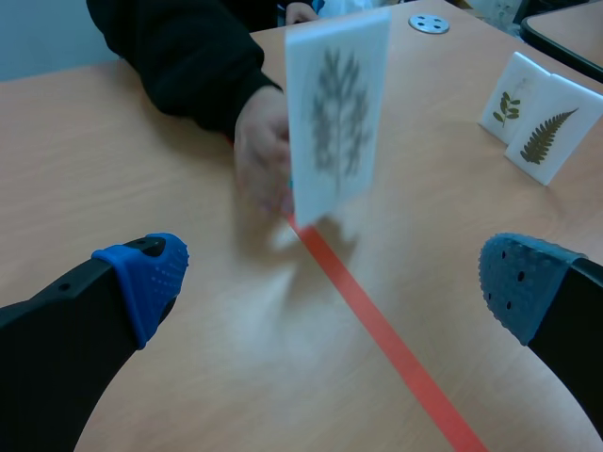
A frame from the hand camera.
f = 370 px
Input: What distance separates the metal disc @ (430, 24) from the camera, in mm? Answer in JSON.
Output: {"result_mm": 624}
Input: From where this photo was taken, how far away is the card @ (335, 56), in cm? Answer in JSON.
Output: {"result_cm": 23.2}
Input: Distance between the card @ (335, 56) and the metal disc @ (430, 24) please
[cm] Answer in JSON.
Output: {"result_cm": 50.2}
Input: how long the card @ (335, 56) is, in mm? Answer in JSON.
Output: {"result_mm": 142}
